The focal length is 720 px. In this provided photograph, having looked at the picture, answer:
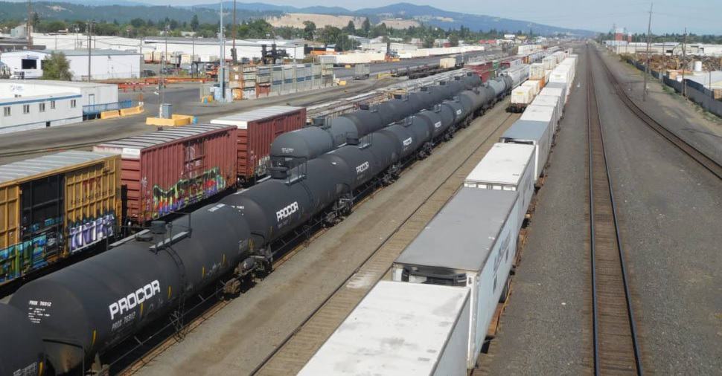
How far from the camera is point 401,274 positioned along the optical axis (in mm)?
15055

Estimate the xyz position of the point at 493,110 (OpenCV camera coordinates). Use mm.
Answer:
(13944, -8209, 76125)

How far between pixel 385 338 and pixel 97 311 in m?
5.87

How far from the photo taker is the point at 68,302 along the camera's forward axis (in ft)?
43.6

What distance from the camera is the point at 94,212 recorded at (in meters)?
21.7

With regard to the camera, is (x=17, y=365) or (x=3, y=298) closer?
(x=17, y=365)

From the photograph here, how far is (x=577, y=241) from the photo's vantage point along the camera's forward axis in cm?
2881

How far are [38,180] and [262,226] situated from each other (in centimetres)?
619

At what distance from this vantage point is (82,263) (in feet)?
48.3

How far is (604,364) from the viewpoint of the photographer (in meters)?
17.9

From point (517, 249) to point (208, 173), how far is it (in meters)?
12.5

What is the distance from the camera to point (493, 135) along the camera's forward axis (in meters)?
57.0

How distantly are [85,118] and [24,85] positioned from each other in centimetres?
710

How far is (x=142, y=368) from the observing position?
55.3 ft

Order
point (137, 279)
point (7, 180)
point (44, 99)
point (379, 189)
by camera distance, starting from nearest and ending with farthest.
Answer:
point (137, 279) → point (7, 180) → point (379, 189) → point (44, 99)

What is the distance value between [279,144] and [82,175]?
1043 cm

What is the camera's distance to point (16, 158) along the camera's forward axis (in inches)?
1633

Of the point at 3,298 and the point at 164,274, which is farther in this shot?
the point at 3,298

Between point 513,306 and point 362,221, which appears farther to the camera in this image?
point 362,221

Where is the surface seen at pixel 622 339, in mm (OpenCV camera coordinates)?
(7028, 4089, 19375)

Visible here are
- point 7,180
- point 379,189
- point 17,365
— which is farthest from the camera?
point 379,189

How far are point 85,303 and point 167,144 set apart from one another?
1255 centimetres

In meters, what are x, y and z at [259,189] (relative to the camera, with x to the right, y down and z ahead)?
(-3.17, 0.06, 22.48)
